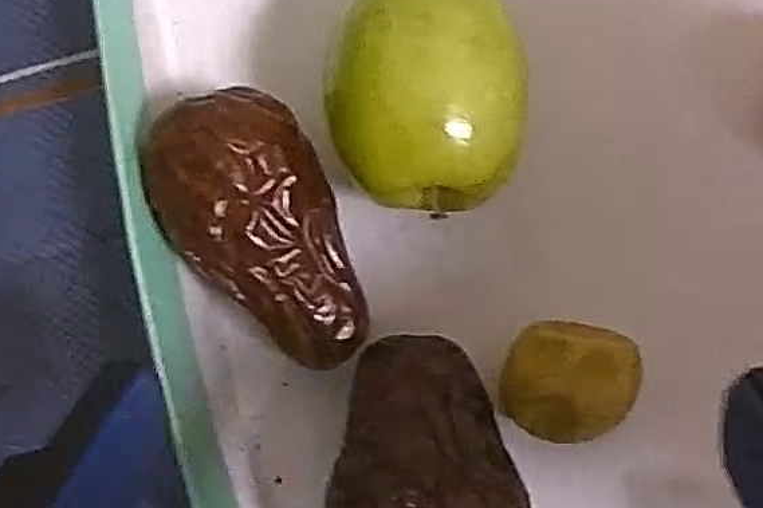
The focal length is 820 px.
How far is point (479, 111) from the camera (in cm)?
14.0
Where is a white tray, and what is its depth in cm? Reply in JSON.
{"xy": [208, 408], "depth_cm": 13.8}
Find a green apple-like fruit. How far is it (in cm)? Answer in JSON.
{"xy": [425, 79], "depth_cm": 13.8}
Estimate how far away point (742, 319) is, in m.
0.163
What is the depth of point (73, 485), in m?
0.079
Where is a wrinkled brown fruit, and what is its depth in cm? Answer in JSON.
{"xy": [255, 223], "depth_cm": 13.5}
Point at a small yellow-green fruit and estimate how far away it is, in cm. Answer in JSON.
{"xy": [570, 381], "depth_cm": 13.8}
